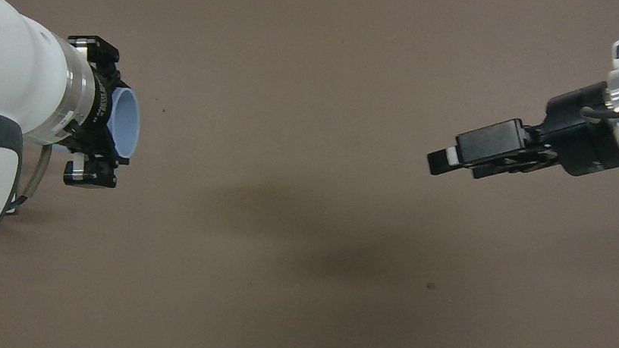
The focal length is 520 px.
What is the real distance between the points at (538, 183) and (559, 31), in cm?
26.2
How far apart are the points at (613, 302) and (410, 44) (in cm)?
53.9
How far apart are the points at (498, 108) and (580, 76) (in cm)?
15.2
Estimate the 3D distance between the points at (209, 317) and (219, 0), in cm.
52.9
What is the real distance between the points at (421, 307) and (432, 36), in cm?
45.3
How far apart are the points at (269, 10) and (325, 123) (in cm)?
21.7
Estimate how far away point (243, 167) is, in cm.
85.0
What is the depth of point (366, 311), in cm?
83.6
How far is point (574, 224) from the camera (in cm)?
84.7
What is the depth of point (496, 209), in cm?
84.7
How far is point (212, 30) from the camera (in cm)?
87.7
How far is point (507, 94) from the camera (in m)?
0.867
